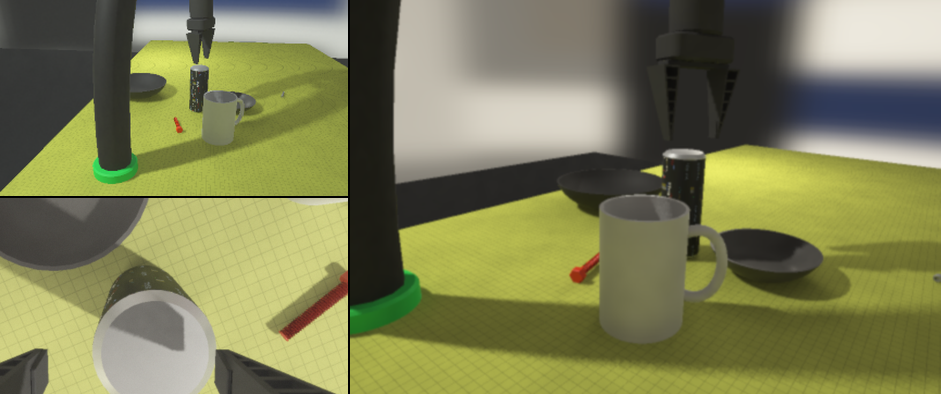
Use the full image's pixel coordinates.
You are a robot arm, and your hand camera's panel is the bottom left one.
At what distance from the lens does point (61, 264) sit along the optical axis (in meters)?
0.277

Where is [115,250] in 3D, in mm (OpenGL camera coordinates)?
(-42, 32, -308)

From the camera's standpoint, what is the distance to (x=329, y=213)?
0.319 m

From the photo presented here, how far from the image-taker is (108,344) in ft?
0.596

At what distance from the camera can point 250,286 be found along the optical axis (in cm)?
32.2

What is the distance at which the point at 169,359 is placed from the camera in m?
0.185

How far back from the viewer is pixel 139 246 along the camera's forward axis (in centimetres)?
31.0

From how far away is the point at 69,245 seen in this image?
29.1 centimetres

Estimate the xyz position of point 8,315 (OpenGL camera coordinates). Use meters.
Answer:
(-0.119, -0.014, -0.308)

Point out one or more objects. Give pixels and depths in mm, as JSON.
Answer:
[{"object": "can", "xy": [152, 342], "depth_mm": 183}, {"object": "bolt", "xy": [325, 303], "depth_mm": 317}]

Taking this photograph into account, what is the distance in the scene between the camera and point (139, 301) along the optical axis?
0.181 meters
